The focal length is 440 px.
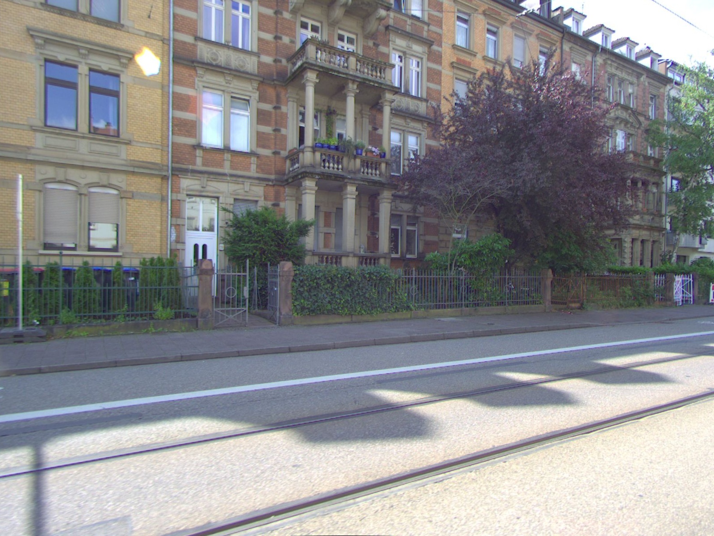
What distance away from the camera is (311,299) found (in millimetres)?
11455

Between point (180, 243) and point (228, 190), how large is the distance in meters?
2.56

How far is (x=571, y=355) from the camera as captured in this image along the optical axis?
26.2 ft

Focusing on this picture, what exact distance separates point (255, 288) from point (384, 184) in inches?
279

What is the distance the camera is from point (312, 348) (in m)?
8.47

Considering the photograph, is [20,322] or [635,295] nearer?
[20,322]

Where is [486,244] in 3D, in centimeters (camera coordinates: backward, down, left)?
(-1455, -75, -425)

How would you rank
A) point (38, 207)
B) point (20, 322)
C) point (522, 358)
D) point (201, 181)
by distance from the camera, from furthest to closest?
1. point (201, 181)
2. point (38, 207)
3. point (20, 322)
4. point (522, 358)

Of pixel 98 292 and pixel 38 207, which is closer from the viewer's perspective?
pixel 98 292

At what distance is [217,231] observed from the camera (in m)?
16.2

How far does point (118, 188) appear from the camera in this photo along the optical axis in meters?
14.3

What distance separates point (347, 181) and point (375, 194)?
1.59 metres

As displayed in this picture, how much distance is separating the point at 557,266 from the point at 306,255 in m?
13.7

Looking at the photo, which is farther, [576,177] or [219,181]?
[219,181]

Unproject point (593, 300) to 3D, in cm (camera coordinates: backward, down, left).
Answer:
(-1863, 133, -990)

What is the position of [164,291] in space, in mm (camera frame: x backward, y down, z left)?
(-10260, 527, 4553)

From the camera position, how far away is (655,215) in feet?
109

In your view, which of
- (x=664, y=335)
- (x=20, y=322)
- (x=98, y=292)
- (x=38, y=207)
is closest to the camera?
(x=20, y=322)

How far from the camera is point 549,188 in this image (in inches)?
543

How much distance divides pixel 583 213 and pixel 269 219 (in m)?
10.0

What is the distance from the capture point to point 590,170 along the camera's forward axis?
1364 centimetres

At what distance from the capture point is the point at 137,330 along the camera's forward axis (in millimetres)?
9099

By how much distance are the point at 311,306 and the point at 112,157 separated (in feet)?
28.0
